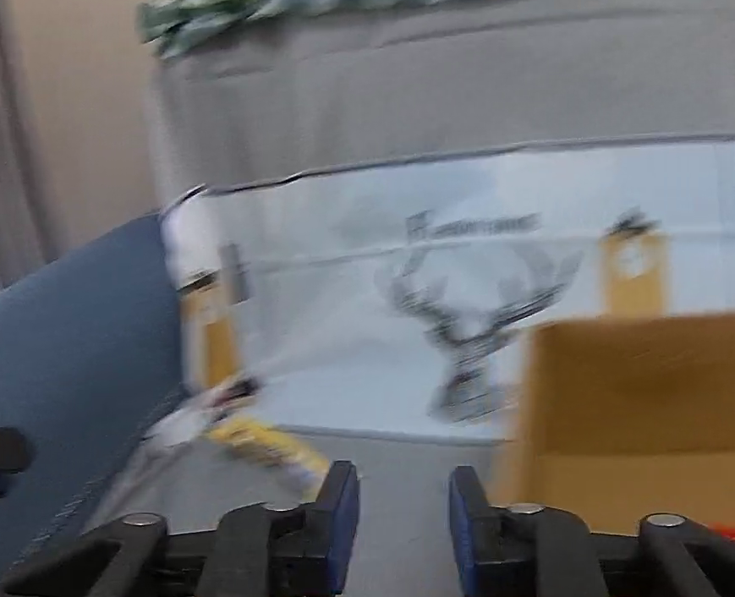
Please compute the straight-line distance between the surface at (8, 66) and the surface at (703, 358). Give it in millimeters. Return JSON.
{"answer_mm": 1073}
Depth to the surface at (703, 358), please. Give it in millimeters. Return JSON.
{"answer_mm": 349}
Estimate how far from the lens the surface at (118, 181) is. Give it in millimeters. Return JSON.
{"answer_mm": 960}
